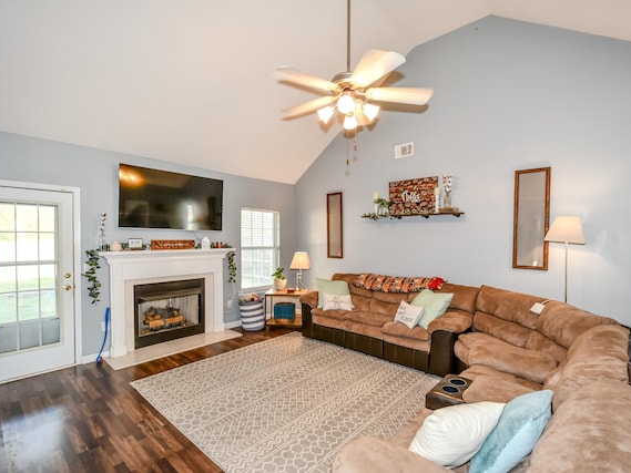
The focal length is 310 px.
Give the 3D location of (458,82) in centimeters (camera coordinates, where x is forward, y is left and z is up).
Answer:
(404, -193, 207)

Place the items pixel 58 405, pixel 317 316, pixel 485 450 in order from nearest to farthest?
pixel 485 450
pixel 58 405
pixel 317 316

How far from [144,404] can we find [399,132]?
183 inches

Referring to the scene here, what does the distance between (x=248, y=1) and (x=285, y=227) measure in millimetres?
3839

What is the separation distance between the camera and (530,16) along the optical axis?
3.16 meters

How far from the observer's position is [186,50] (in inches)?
127

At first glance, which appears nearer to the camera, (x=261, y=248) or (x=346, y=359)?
(x=346, y=359)

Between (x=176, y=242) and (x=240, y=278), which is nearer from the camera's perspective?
(x=176, y=242)

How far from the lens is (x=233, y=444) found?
2354 millimetres

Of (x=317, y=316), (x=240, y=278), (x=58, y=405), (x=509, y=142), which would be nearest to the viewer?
(x=58, y=405)

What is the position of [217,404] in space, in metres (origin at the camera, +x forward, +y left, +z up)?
(2.89, 0.90, -1.57)

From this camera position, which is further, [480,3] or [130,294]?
[130,294]

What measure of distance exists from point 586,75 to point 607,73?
17 centimetres

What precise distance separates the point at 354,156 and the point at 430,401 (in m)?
4.09

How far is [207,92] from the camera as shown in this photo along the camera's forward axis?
3.81 meters

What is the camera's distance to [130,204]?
414 centimetres

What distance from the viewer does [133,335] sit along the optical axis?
424 cm

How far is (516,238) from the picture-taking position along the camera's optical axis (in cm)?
357

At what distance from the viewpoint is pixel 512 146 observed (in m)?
3.61

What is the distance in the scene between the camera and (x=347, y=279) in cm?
501

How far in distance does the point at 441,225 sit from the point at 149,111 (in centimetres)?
404

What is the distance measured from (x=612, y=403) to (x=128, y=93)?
4524 mm

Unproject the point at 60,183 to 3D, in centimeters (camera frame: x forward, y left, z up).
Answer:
(374, 300, 63)
